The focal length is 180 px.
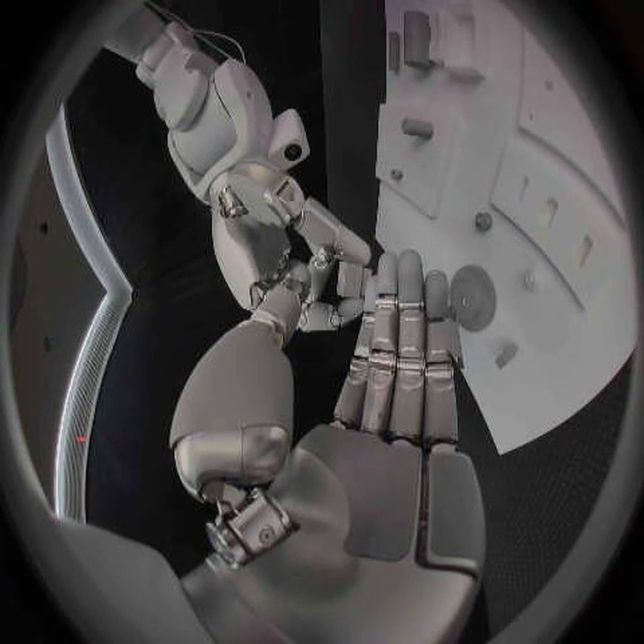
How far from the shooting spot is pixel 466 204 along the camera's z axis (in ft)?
0.445

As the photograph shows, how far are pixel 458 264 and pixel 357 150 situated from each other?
0.312 metres

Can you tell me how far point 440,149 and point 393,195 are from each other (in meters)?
0.129

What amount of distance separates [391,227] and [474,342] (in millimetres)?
212

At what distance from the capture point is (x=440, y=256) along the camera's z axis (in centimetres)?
19.6

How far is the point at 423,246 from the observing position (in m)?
0.225

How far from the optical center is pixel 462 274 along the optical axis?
162 millimetres

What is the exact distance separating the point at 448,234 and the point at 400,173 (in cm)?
9.7

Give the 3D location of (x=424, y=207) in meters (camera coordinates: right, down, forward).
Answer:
(0.122, -0.113, 0.190)

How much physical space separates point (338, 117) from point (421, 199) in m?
0.357

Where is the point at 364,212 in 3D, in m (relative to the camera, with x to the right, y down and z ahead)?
(0.092, -0.210, 0.403)

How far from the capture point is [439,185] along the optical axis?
6.20 inches

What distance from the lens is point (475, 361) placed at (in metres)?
0.165

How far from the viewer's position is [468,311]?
0.153 metres

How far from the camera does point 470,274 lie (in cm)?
15.4

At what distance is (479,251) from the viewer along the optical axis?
13.6cm

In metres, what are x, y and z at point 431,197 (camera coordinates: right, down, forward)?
(0.123, -0.116, 0.174)
